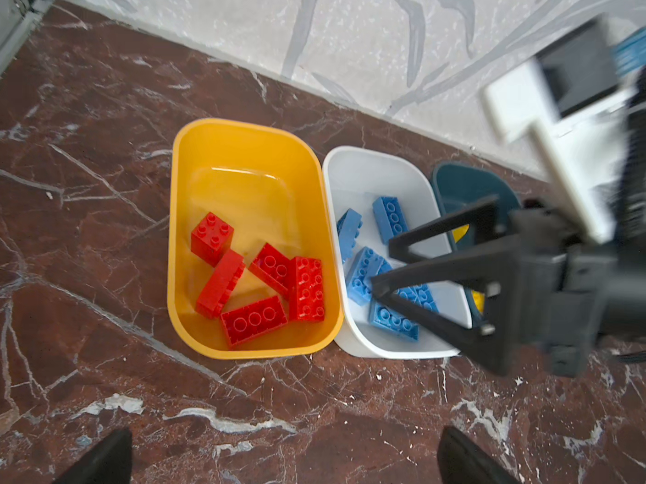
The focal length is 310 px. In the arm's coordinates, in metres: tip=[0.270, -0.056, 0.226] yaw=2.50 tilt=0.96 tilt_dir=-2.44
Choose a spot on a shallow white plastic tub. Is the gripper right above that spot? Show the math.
Shallow white plastic tub: pixel (364, 175)
Going straight down, the gripper lands at: (209, 439)
Error right in the image ≈ 0.177 m
Error up in the image ≈ 0.301 m
Image right, in the arm's axes = (cos(yaw), sin(yaw)) = (cos(2.50), sin(2.50)) = (-0.801, 0.598)
Image up, in the arm's axes = (-sin(yaw), cos(yaw)) = (-0.598, -0.801)
Move = error right × image right + error up × image up = 0.177 × (-0.801, 0.598) + 0.301 × (-0.598, -0.801) = (-0.322, -0.135) m
New position = tip + move = (0.270, -0.056) + (-0.322, -0.135) = (-0.052, -0.191) m
Length of the move = √((-0.322)² + (-0.135)²) = 0.349 m
Lined up (within 0.02 m)? 0.349 ≥ 0.02, so no
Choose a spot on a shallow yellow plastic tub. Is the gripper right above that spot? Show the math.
Shallow yellow plastic tub: pixel (245, 173)
Going straight down, the gripper lands at: (209, 439)
Error right in the image ≈ 0.017 m
Error up in the image ≈ 0.286 m
Image right, in the arm's axes = (cos(yaw), sin(yaw)) = (cos(2.50), sin(2.50)) = (-0.801, 0.598)
Image up, in the arm's axes = (-sin(yaw), cos(yaw)) = (-0.598, -0.801)
Move = error right × image right + error up × image up = 0.017 × (-0.801, 0.598) + 0.286 × (-0.598, -0.801) = (-0.185, -0.219) m
New position = tip + move = (0.270, -0.056) + (-0.185, -0.219) = (0.085, -0.275) m
Length of the move = √((-0.185)² + (-0.219)²) = 0.287 m
Lined up (within 0.02 m)? 0.287 ≥ 0.02, so no
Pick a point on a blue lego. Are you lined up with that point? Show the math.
Blue lego: pixel (385, 206)
Going straight down, the gripper lands at: (209, 439)
Error right in the image ≈ 0.212 m
Error up in the image ≈ 0.267 m
Image right, in the arm's axes = (cos(yaw), sin(yaw)) = (cos(2.50), sin(2.50)) = (-0.801, 0.598)
Image up, in the arm's axes = (-sin(yaw), cos(yaw)) = (-0.598, -0.801)
Move = error right × image right + error up × image up = 0.212 × (-0.801, 0.598) + 0.267 × (-0.598, -0.801) = (-0.329, -0.087) m
New position = tip + move = (0.270, -0.056) + (-0.329, -0.087) = (-0.059, -0.143) m
Length of the move = √((-0.329)² + (-0.087)²) = 0.340 m
Lined up (within 0.02 m)? 0.340 ≥ 0.02, so no
